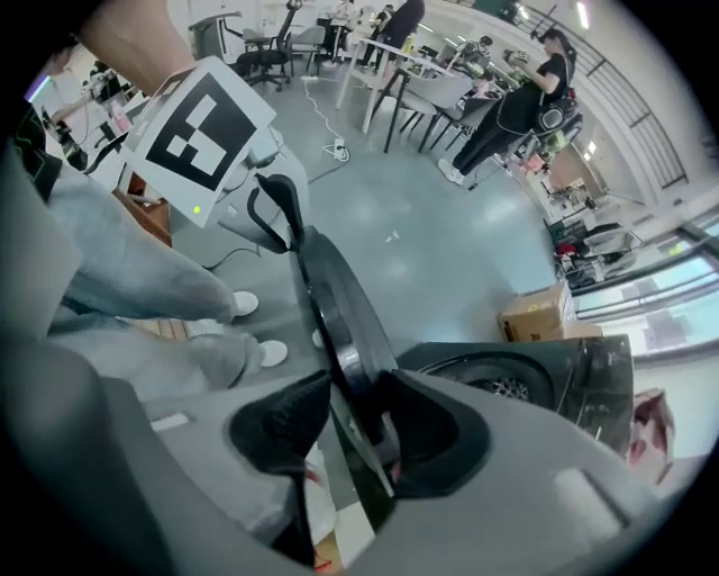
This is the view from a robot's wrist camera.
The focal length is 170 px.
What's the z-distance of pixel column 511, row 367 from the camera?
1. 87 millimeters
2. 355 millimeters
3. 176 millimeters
2
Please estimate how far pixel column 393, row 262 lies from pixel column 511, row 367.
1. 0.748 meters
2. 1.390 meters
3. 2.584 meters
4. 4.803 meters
1
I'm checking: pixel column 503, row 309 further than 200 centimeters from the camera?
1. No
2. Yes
1
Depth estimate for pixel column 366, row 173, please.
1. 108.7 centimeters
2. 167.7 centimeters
1
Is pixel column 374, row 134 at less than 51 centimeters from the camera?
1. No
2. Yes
1
